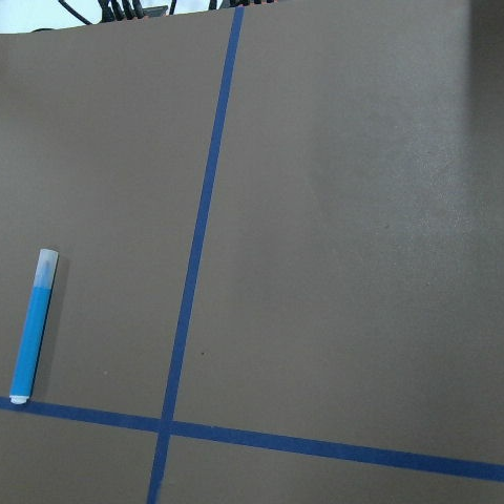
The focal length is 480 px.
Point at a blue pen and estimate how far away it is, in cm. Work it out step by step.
Position in the image: (38, 305)
Endpoints: (18, 403), (50, 250)
Span in pixels = √((50 − 18)² + (403 − 250)²) = 156 px
True span ≈ 13.2 cm
Depth = focal length × true span / span in pixels = 480 × 13.2 / 156 = 40.6 cm
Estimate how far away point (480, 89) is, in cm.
39.2
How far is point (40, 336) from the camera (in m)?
0.418
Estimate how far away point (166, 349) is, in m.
0.391
